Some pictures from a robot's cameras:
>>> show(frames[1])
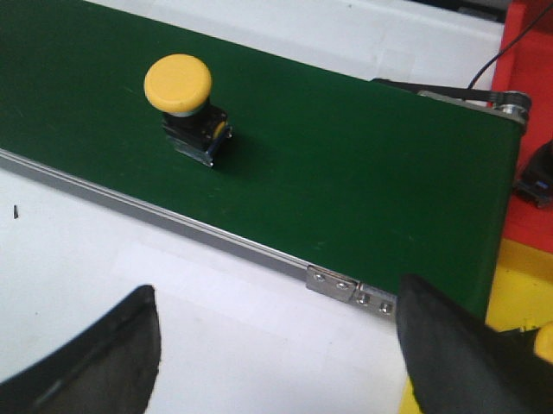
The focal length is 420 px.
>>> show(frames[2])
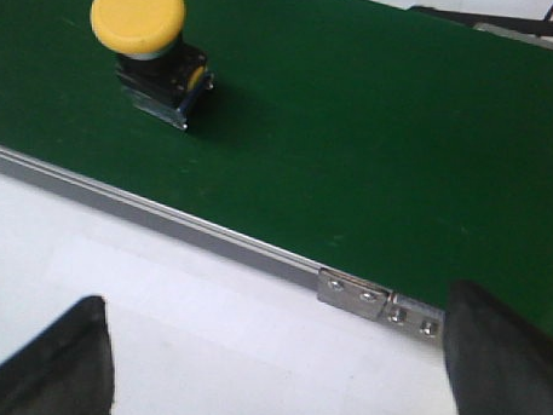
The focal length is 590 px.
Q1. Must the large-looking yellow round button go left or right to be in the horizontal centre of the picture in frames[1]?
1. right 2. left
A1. 1. right

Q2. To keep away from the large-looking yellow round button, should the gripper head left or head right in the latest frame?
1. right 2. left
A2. 1. right

